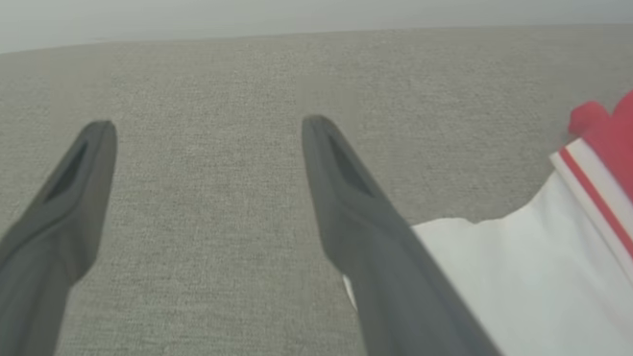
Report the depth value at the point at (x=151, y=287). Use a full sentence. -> From the lens, the point at (x=151, y=287) is about 21.8 cm away.
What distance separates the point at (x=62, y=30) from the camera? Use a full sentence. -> The depth of the point at (x=62, y=30) is 58.8 cm.
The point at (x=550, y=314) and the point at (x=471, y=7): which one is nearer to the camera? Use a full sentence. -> Weighing the point at (x=550, y=314) against the point at (x=471, y=7) for camera distance, the nearer is the point at (x=550, y=314).
